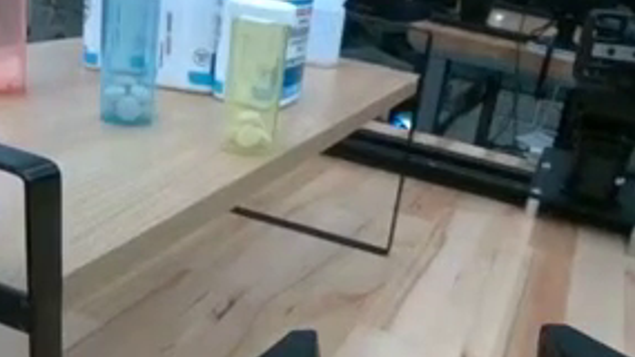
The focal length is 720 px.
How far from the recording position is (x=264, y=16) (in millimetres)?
361

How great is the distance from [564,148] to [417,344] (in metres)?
0.41

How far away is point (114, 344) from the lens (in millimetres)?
422

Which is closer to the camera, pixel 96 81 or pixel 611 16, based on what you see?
pixel 96 81

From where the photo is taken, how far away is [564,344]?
0.10 meters

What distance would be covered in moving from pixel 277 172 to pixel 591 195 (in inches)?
19.90

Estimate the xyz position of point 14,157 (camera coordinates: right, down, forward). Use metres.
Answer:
(-0.072, -0.005, 0.177)

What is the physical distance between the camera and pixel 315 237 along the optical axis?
1.987ft

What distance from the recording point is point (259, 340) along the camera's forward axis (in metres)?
0.45

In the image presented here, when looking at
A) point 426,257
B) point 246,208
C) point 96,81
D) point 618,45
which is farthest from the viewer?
point 246,208

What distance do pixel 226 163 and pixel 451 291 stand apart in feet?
0.99

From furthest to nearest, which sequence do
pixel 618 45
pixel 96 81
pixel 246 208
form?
1. pixel 246 208
2. pixel 618 45
3. pixel 96 81

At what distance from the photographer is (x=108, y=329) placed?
43.7cm

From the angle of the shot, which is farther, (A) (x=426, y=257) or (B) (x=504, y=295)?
(A) (x=426, y=257)

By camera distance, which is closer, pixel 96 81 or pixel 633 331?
pixel 96 81

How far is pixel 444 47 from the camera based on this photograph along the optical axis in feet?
7.21

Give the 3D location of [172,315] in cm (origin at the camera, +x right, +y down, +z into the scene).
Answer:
(-9.2, 8.8, 46.0)

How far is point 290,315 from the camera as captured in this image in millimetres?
479

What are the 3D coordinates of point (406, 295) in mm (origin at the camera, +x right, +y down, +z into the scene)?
(67, 87, 531)

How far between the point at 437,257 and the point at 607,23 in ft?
0.75

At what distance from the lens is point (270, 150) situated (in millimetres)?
320

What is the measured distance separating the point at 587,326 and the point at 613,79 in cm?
19.9

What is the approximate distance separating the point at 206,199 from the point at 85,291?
0.219 ft
